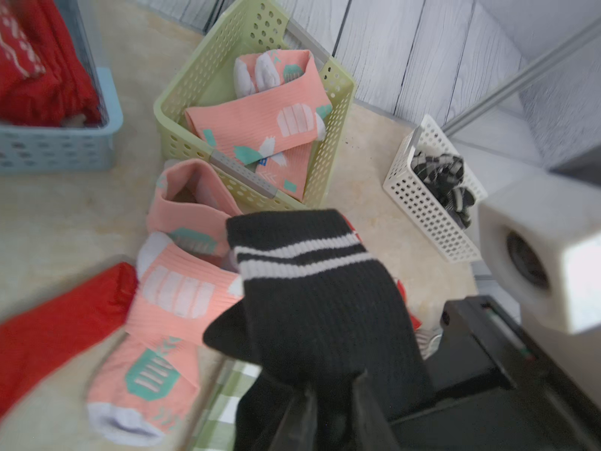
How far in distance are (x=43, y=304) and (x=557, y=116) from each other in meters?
0.956

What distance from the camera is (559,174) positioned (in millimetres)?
56

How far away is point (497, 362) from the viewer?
9.1 cm

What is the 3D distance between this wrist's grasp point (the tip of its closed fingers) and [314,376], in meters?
0.018

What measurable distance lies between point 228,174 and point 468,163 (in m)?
0.740

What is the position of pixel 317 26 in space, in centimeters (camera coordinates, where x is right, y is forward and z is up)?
(3.5, 47.3, 33.6)

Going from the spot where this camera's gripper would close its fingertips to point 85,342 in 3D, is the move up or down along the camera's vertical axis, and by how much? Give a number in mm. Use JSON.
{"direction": "down", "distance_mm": 48}

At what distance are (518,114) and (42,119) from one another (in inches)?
35.42

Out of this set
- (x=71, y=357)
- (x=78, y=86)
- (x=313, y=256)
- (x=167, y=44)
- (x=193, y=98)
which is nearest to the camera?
(x=313, y=256)

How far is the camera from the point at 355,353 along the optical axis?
81mm

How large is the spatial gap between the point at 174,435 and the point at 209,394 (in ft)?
0.142

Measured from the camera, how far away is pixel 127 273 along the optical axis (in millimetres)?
280

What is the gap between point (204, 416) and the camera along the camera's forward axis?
0.265 meters

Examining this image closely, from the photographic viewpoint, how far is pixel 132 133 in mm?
339

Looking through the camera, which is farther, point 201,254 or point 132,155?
point 132,155

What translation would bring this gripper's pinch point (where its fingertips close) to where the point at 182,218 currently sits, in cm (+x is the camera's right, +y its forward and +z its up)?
(-12.6, 17.6, 6.0)

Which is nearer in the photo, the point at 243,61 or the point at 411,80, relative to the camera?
the point at 243,61

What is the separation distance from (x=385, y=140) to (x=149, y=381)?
605 millimetres

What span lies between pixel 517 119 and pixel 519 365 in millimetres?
786

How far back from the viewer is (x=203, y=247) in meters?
0.298

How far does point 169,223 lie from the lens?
0.270 meters

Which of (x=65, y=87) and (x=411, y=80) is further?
(x=411, y=80)

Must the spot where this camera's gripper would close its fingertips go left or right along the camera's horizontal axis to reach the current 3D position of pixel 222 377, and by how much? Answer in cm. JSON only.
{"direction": "left", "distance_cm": 9.4}

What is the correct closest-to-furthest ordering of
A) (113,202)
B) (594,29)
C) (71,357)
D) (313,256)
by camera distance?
(313,256) < (71,357) < (113,202) < (594,29)

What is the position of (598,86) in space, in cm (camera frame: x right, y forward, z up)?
(65.0, 49.8, 28.6)

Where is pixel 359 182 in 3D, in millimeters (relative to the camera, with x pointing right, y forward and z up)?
(126, 519, 83)

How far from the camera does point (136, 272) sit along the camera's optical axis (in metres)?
0.285
